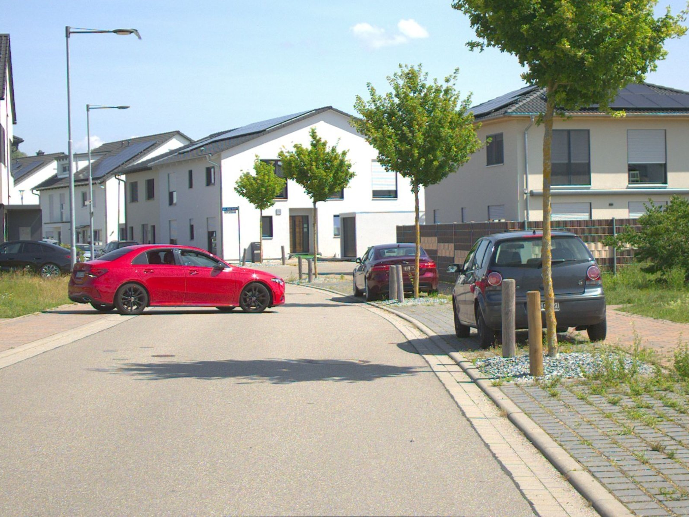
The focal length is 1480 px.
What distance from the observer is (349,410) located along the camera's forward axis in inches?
500

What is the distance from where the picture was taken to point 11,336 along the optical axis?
21631 millimetres

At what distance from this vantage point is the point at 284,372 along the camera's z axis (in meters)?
16.1

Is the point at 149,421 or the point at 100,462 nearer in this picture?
the point at 100,462

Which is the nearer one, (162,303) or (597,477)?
(597,477)

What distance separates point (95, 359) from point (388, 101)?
60.8ft

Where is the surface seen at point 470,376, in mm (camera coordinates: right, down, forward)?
(1340, 1244, 15629)

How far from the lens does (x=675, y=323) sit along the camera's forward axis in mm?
22275

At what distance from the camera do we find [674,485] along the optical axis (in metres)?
8.62

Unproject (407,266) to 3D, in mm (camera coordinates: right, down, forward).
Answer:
(1524, 191, 35889)

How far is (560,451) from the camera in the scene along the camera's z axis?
10046 mm

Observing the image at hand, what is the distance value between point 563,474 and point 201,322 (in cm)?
1721

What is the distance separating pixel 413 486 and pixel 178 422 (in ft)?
11.2

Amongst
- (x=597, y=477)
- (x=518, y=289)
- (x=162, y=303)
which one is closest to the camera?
(x=597, y=477)

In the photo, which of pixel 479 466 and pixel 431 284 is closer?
pixel 479 466

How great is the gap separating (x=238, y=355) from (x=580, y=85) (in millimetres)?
5779

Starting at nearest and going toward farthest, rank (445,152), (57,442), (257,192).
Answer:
(57,442) < (445,152) < (257,192)

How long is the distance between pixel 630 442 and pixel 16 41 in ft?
160

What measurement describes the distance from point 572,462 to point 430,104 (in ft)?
83.6

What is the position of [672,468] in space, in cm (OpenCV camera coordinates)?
(207, 131, 933)

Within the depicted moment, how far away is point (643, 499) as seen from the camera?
835 centimetres

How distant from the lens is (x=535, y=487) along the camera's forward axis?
8.85 metres

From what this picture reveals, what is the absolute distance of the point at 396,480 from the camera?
9.22m
